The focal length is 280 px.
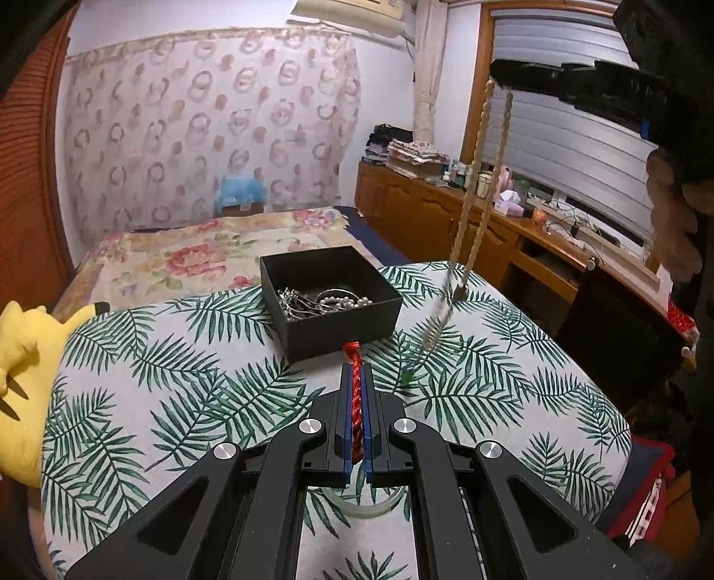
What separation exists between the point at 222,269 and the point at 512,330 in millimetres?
932

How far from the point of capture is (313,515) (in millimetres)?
155

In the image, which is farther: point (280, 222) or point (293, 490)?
point (280, 222)

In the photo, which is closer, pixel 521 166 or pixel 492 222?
pixel 492 222

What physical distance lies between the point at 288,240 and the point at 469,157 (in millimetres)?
1460

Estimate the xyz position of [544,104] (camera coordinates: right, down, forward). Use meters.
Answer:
(1.169, -1.243, 1.060)

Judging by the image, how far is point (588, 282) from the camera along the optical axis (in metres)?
0.601

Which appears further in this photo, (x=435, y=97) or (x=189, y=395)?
(x=435, y=97)

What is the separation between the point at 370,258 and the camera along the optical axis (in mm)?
1136

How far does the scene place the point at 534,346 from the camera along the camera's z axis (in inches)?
13.47

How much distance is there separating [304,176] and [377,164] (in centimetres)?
59.6

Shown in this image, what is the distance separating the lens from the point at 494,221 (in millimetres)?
1224

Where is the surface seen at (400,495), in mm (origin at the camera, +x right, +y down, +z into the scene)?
(34, 150, 175)

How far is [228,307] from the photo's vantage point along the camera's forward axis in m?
0.324

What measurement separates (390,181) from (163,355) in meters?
1.943

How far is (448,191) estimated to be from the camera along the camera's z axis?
4.942 ft

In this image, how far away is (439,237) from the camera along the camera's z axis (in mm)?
1580

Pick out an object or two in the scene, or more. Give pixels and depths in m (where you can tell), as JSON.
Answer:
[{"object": "palm-leaf tablecloth", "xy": [179, 379], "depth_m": 0.226}, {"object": "pearl strand", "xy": [328, 301]}]
